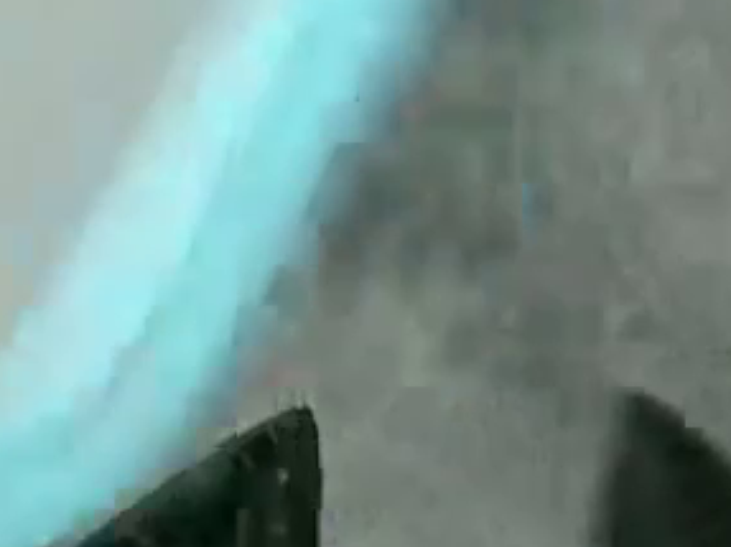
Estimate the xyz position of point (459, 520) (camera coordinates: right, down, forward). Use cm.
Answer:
(1.6, 4.1, 19.2)

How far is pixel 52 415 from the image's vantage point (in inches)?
7.14

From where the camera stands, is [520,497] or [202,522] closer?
[202,522]

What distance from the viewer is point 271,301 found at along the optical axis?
7.32 inches

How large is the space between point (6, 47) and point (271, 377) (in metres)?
0.066

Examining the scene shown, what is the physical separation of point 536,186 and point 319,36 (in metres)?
0.044

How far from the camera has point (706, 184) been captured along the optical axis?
0.646 ft

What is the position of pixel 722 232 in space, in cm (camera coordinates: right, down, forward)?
(6.2, -0.7, 19.8)

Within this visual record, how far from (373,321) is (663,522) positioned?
0.278 ft

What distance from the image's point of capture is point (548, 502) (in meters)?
0.194

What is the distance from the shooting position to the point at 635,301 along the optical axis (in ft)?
0.641

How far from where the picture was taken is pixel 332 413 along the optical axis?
188mm

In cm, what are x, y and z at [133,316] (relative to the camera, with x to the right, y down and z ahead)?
(-3.6, 0.7, 18.3)

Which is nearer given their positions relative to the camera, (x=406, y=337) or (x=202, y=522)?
(x=202, y=522)

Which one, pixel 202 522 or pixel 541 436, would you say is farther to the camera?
pixel 541 436

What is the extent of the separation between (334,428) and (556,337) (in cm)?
4.1

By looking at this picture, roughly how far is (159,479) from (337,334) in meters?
0.036

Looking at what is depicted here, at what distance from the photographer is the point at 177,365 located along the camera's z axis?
0.604 ft

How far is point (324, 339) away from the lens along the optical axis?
187 millimetres

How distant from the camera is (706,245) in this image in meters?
0.197
